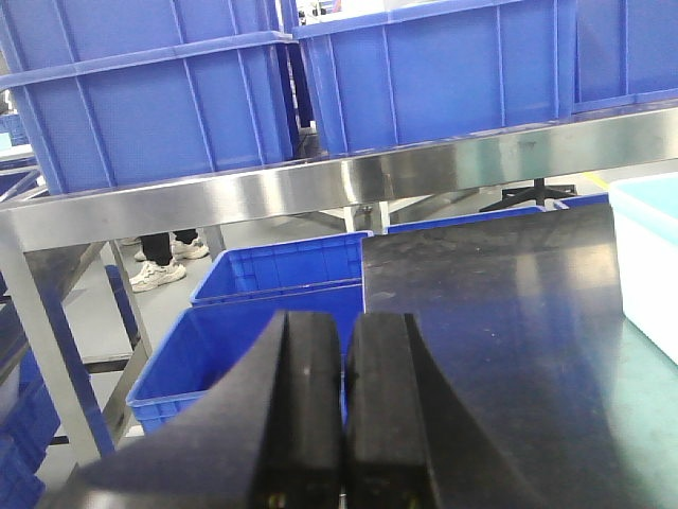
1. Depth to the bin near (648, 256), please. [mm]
334 mm
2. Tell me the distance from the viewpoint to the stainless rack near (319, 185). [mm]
621 mm
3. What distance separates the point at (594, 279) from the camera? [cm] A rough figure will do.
46 cm
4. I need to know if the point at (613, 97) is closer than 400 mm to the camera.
no
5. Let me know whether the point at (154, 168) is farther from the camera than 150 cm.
no
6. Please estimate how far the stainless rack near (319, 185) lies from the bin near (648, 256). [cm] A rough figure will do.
36 cm
